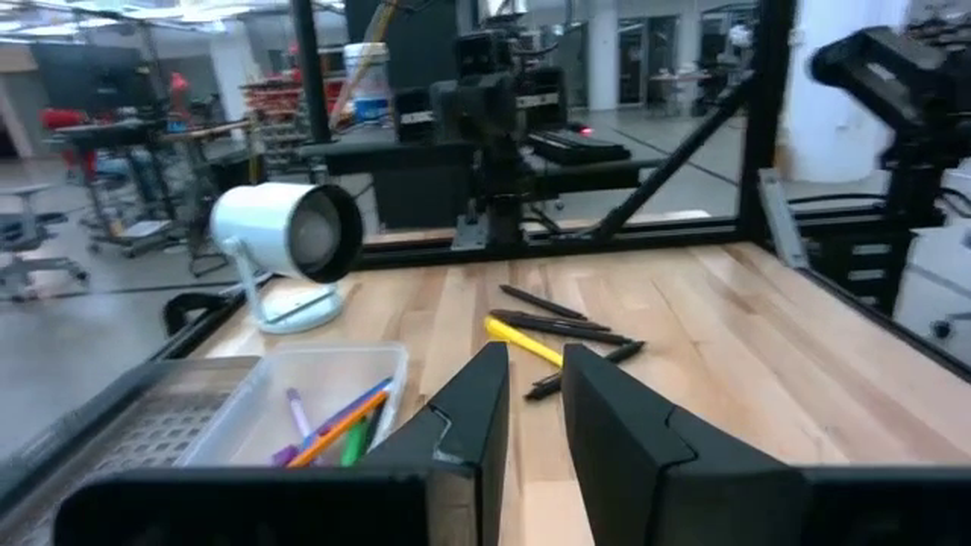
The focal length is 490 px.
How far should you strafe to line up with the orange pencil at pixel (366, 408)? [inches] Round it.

Left: 4in.

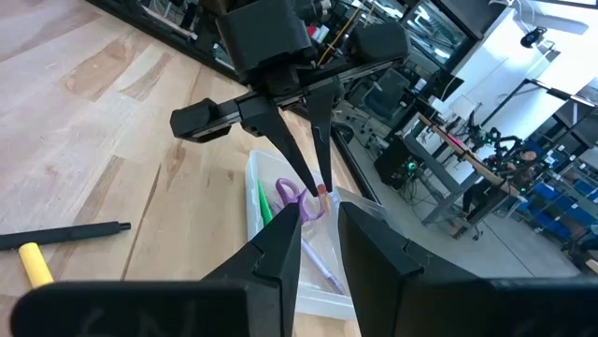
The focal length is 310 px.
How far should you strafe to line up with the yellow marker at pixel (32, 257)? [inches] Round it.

Left: 7in.

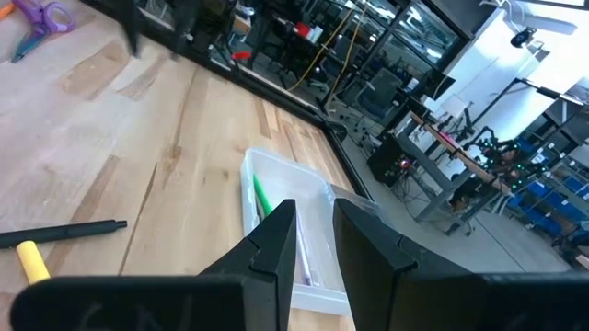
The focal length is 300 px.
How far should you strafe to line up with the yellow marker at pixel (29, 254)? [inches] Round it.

Left: 7in.

